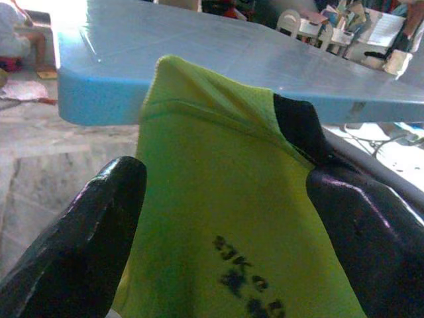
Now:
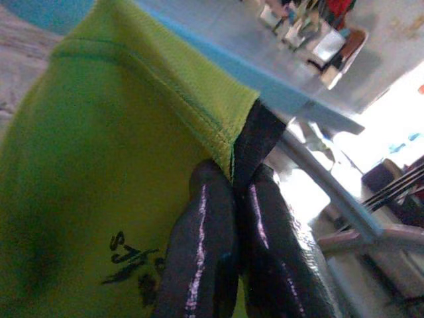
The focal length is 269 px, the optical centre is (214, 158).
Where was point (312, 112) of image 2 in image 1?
[365, 113]
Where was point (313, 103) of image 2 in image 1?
[361, 103]
